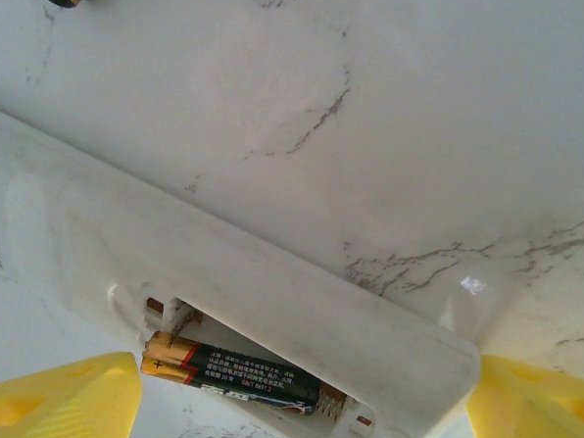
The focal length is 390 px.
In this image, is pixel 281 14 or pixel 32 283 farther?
pixel 32 283

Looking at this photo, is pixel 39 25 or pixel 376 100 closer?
pixel 376 100

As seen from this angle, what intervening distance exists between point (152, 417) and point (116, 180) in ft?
0.40

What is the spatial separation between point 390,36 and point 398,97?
0.01 metres

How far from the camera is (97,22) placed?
87mm

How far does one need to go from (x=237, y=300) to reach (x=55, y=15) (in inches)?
3.09

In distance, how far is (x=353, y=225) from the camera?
3.41 inches

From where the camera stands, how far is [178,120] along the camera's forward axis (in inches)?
3.59

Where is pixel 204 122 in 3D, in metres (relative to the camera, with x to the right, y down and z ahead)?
(-0.020, -0.022, 0.089)

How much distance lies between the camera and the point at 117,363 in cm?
8.4

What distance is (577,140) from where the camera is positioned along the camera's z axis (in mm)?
63

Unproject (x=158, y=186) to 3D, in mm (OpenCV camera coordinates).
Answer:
(-35, -9, 103)

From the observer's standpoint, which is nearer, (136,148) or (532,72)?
(532,72)

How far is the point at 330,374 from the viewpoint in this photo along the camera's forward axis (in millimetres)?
79

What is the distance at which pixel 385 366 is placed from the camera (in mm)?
76

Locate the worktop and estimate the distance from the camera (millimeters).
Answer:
[427,105], 70 millimeters

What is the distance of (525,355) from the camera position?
85 mm

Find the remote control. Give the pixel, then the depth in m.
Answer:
(281, 281), 0.084 m

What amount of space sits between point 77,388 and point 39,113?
7.6cm
